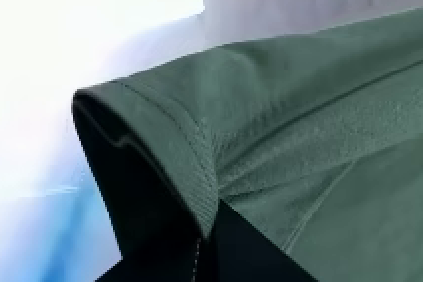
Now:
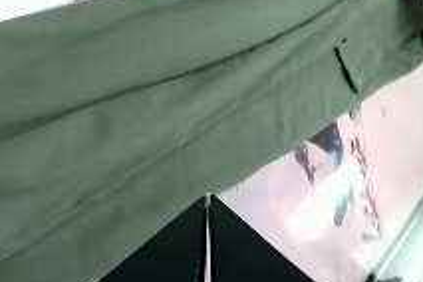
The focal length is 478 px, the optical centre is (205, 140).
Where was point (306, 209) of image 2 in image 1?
out of view
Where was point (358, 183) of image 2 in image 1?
out of view
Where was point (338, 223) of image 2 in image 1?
out of view
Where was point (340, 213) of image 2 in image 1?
out of view
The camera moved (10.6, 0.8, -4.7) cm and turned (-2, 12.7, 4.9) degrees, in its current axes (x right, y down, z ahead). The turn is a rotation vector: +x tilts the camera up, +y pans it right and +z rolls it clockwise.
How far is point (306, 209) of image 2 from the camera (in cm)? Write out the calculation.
Match in image 1: out of view, so can't triangulate
Depth by eye ≈ 46.6 cm
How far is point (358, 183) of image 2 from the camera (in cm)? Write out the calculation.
Match in image 1: out of view, so can't triangulate
Depth by eye ≈ 53.8 cm
